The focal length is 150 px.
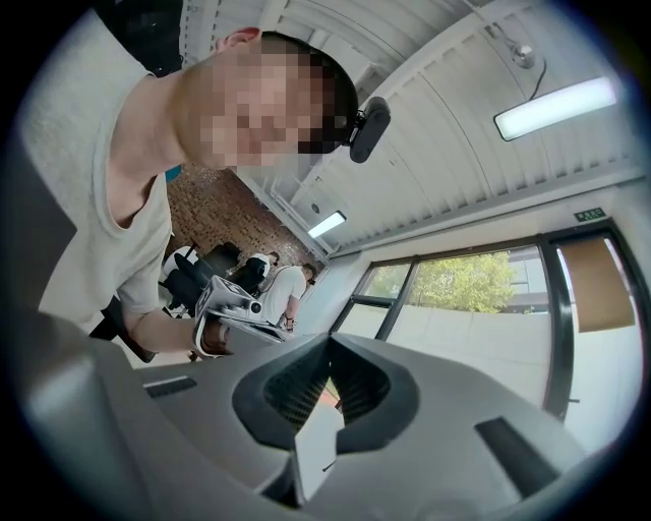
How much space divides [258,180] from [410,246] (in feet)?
11.936

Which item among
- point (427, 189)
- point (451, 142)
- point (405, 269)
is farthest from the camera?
point (405, 269)

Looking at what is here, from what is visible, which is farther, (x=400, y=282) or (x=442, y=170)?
(x=400, y=282)

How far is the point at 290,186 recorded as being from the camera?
3.073 metres

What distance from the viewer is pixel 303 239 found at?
149.70 inches

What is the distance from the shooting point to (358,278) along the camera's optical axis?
2734 millimetres

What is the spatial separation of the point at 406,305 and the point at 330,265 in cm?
227.2

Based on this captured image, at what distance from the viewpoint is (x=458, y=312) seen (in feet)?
3.767

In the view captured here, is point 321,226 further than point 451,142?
Yes

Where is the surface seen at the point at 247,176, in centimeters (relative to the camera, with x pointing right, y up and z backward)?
(-200.0, 208.4, -342.3)

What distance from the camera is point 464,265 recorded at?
1423mm

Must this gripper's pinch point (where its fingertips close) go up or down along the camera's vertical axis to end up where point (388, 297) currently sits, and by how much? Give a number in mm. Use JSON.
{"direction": "down", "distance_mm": 507}

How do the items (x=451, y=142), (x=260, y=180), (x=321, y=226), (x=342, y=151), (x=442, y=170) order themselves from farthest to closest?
(x=260, y=180)
(x=321, y=226)
(x=342, y=151)
(x=442, y=170)
(x=451, y=142)

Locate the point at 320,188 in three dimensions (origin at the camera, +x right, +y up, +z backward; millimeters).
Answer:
(-90, 1271, -2680)

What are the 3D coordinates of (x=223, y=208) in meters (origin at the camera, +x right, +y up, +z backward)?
(-2.353, 1.144, -3.059)

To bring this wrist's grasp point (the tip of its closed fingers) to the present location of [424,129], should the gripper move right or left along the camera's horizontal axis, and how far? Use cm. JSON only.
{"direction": "right", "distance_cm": 99.4}

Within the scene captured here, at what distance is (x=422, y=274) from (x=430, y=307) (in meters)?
0.548

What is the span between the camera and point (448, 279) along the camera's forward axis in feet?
4.893

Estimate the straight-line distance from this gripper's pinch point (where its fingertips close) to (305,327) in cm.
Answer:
248.9

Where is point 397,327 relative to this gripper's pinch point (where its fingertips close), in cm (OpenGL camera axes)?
(80.9, -72.6, -144.5)

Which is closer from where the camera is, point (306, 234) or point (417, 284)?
point (417, 284)

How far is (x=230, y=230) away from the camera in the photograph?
3051mm

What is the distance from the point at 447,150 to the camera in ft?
3.651

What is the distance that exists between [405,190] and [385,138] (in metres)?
0.693

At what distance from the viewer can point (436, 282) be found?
5.189ft

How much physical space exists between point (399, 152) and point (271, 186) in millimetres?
2861

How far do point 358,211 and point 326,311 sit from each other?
1.765 metres
